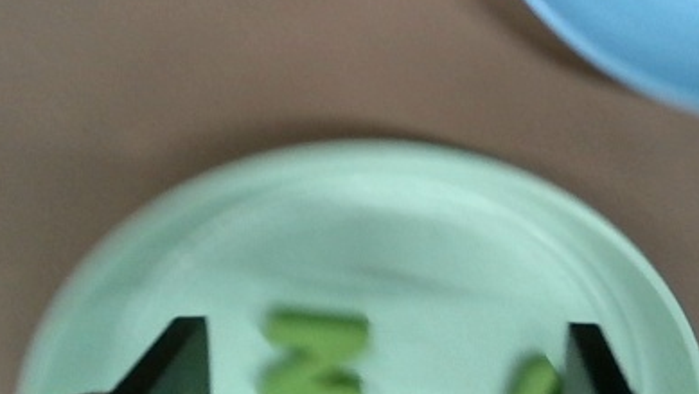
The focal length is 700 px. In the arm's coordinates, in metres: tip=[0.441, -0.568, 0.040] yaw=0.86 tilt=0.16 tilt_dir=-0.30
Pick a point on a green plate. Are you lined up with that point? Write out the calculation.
Green plate: at (428, 270)
Going straight down, the gripper lands at: (387, 283)
Offset right in the picture ≈ 0.013 m
Offset up in the picture ≈ 0.003 m
Picture right, in the arm's axes = (cos(yaw), sin(yaw)) = (cos(0.86), sin(0.86)) = (0.652, 0.758)
Picture up, in the arm's axes = (-sin(yaw), cos(yaw)) = (-0.758, 0.652)
Move = offset right × picture right + offset up × picture up = 0.013 × (0.652, 0.758) + 0.003 × (-0.758, 0.652) = (0.006, 0.012) m
Goal = tip + move = (0.441, -0.568) + (0.006, 0.012) = (0.447, -0.556) m
Length of the move = √(0.006² + 0.012²) = 0.013 m
Lined up (within 0.02 m)? 0.013 < 0.02, so yes
